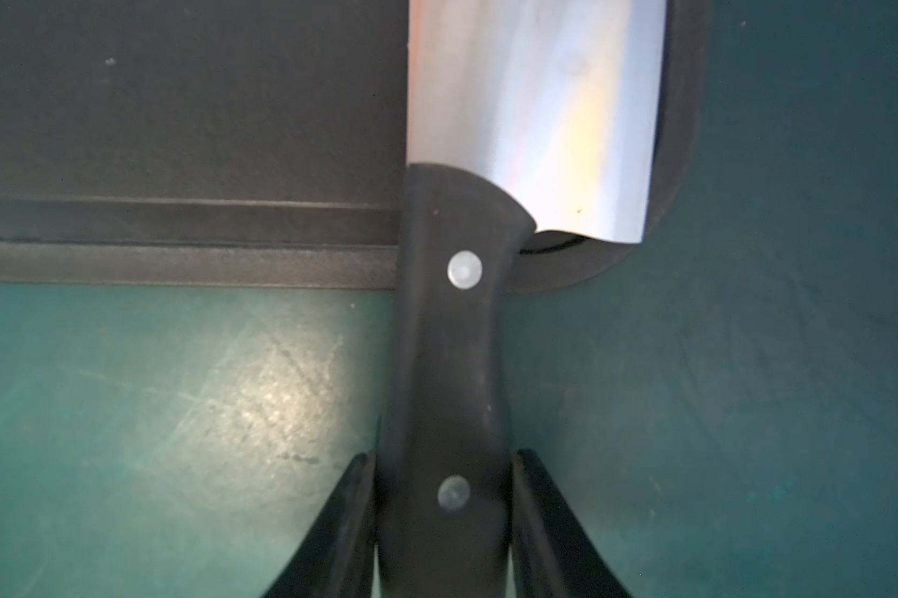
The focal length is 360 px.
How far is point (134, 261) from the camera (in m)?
0.095
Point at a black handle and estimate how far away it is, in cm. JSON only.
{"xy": [444, 418], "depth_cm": 7.4}
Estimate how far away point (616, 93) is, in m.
0.085
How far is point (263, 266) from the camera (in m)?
0.096
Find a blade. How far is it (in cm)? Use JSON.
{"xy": [537, 54], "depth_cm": 8.0}
